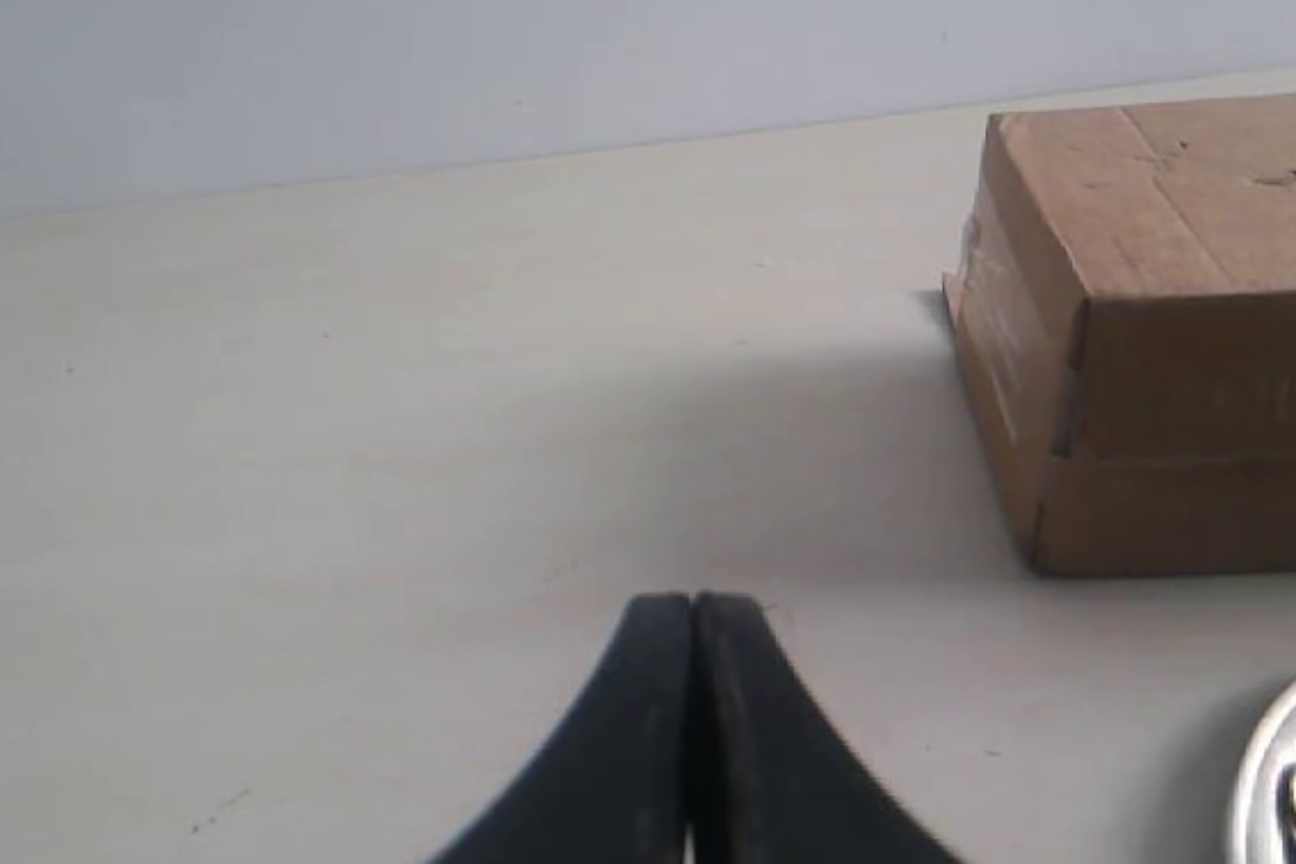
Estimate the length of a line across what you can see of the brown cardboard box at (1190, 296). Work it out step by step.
True span ≈ 16.2 cm
Endpoints: (1183, 103), (1200, 570)
Apparent span = √((1200 - 1183)² + (570 - 103)²) = 467 px
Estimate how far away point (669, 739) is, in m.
0.086
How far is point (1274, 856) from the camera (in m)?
0.263
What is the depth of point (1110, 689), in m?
0.328
